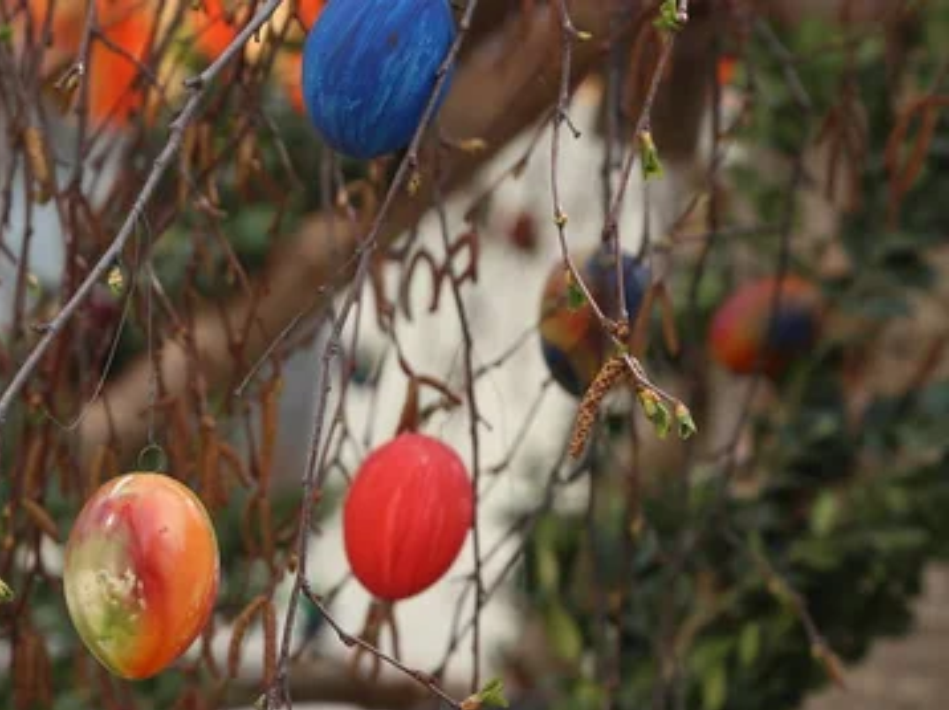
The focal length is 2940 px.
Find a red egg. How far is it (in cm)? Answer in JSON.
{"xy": [406, 515], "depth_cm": 96.8}
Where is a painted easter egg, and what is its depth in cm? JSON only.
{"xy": [141, 573], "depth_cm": 85.6}
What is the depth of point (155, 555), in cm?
85.5
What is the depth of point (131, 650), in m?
0.871
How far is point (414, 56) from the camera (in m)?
0.919
